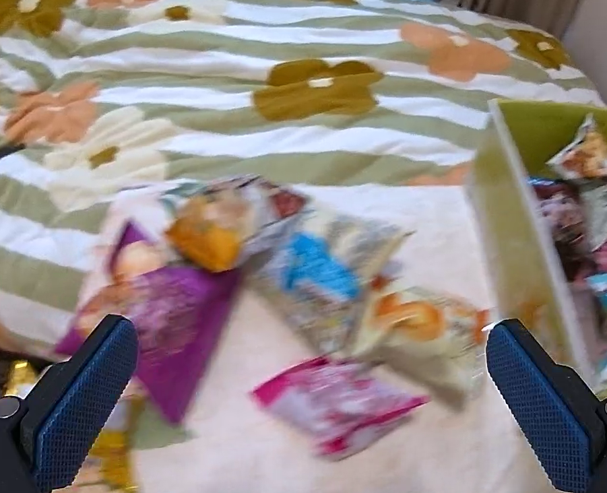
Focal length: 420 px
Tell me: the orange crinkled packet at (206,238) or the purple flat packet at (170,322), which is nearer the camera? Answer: The purple flat packet
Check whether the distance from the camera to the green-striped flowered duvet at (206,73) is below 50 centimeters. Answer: No
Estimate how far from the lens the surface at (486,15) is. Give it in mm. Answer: 1163 millimeters
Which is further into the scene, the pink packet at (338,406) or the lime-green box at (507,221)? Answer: The lime-green box
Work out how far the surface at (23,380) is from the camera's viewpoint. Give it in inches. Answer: 10.2 inches
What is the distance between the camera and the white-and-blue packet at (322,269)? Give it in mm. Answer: 331 millimeters
